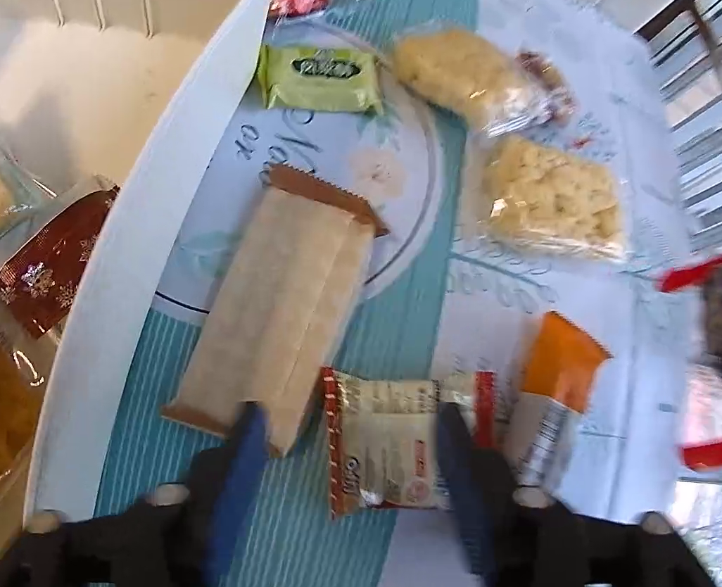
Q1. Could you estimate how far the small cream wrapper at column 390, row 440 is from the camera (inches)?
A1. about 7.1 inches

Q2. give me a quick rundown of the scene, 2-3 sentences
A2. Several wrapped packets, including green, beige and orange-and-white ones, are spread over a patterned tablecloth. A white-rimmed container on the left holds more packages. Dark gripper fingers show at the bottom, and part of a chair seems to be visible at the top right.

Q3. In this picture, how far from the camera is the white basket at column 123, row 264 (inches)?
A3. about 4.8 inches

Q4. Could you tell me how far apart the small cream wrapper at column 390, row 440 and the white basket at column 123, row 264 really are (inches)?
A4. about 5.0 inches

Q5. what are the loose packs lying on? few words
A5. a patterned blue and white tablecloth

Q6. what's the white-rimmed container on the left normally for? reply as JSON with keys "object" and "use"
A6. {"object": "white-rimmed container", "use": "holding and storing items"}

